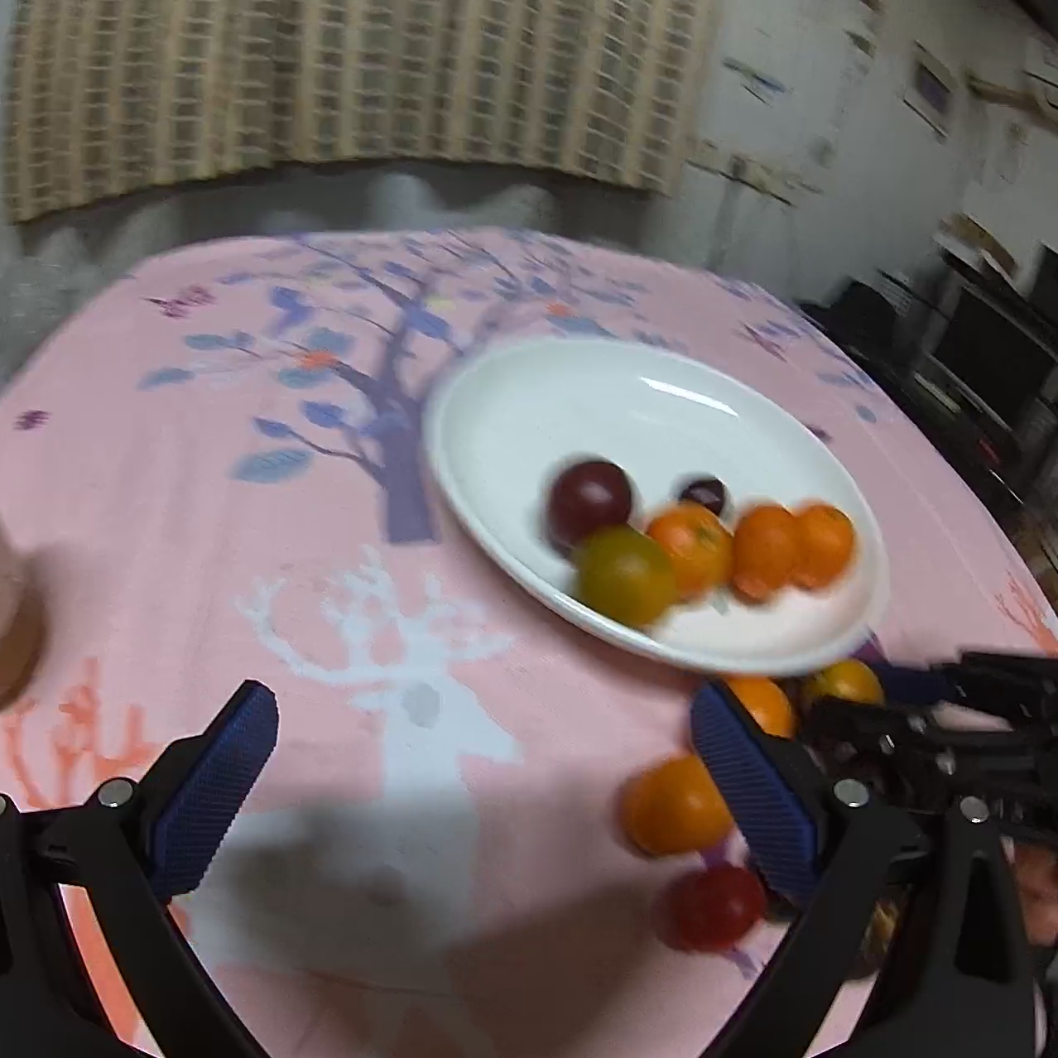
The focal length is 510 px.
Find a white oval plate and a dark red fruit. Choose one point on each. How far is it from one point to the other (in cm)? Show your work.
White oval plate: at (538, 405), depth: about 29.5 cm
Dark red fruit: at (593, 491), depth: about 19.9 cm
Gap across the image: about 6.3 cm
Depth gap = 29.5 - 19.9 = 9.6 cm
Straight-line distance = sqrt(gap across the image^2 + depth gap^2) = sqrt(6.3^2 + 9.6^2) = 11.5 cm
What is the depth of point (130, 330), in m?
0.330
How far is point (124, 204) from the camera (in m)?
0.684
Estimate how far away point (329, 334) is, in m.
0.344
